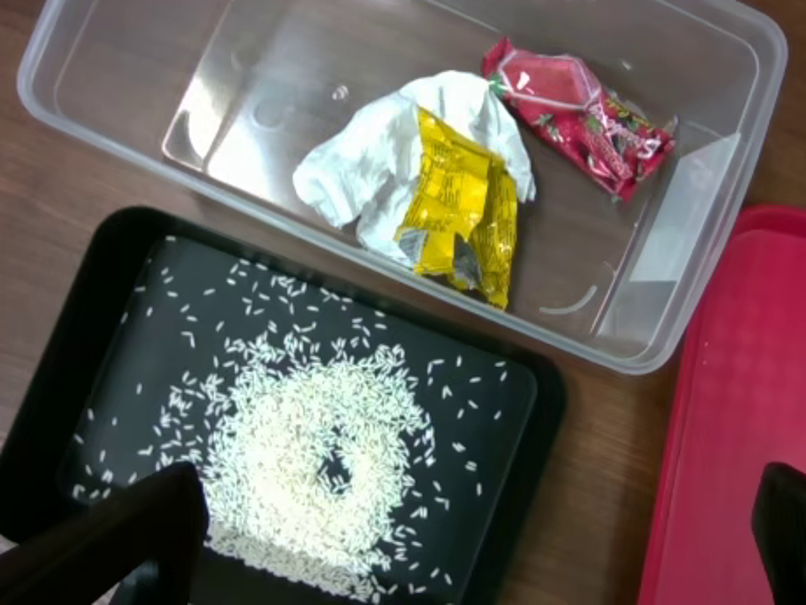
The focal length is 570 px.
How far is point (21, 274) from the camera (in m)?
0.331
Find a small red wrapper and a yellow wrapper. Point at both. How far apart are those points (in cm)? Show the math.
Small red wrapper: pixel (601, 134), depth ≈ 33.4 cm
Yellow wrapper: pixel (454, 235), depth ≈ 31.2 cm
Offset across the image ≈ 10.5 cm
Depth offset = 33.4 - 31.2 = 2.2 cm
Total distance = √(offset across the image² + depth offset²) = √(10.5² + 2.2²) = 10.7 cm
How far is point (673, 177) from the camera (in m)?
0.362
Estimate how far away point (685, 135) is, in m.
0.362
